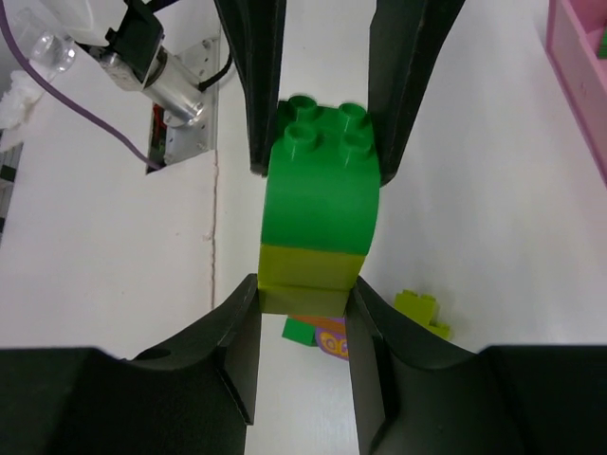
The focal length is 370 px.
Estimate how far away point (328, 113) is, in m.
0.121
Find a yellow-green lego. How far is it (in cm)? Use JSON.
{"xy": [285, 265], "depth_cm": 11.9}
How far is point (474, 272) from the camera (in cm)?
31.8
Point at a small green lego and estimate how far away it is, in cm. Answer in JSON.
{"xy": [296, 331], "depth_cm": 34.6}
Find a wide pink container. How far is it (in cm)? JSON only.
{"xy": [576, 21], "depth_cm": 26.4}
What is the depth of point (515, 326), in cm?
29.3
